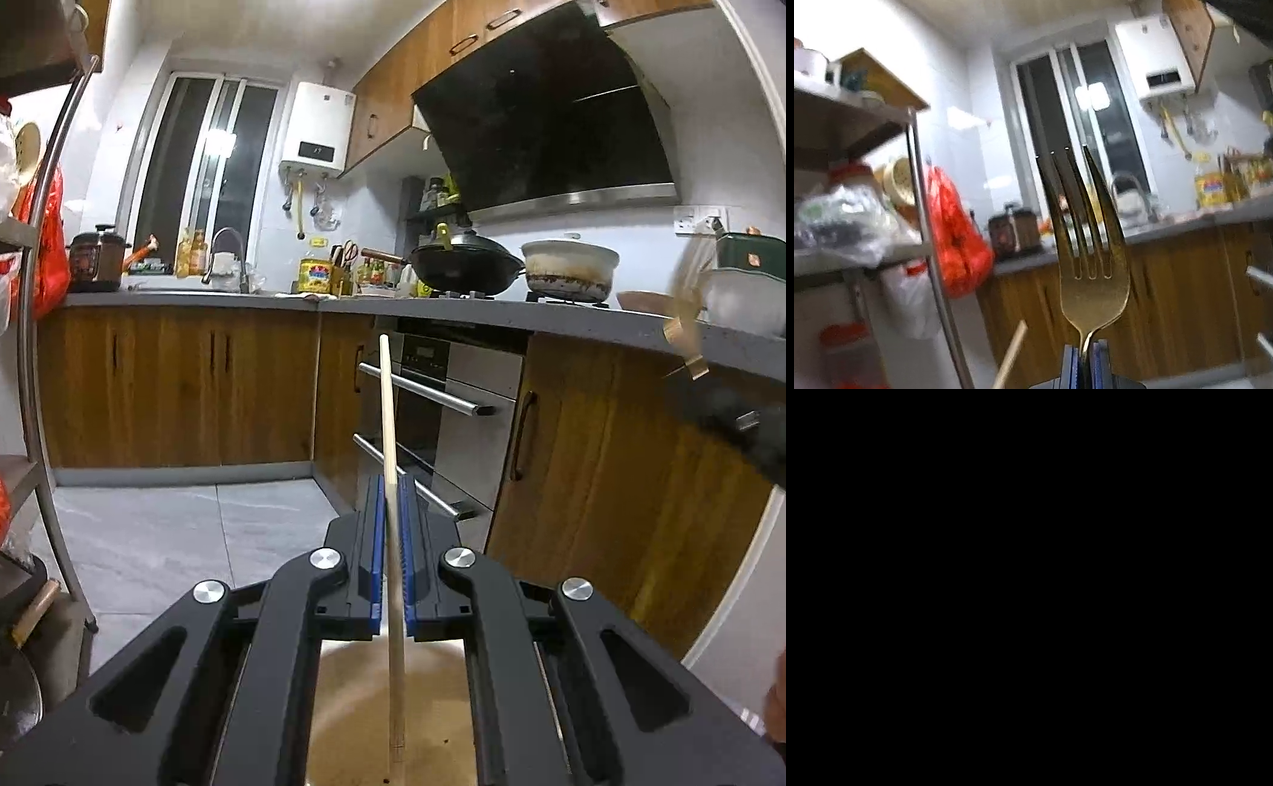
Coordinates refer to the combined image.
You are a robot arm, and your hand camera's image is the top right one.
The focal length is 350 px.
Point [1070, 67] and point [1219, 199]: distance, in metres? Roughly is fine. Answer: about 1.4 meters
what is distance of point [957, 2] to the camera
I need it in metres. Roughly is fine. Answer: about 2.0 meters
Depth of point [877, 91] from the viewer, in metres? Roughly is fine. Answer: about 0.9 meters
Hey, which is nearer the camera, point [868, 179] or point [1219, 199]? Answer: point [868, 179]
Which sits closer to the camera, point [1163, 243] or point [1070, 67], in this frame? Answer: point [1163, 243]
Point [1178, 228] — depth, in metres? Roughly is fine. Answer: about 1.4 meters
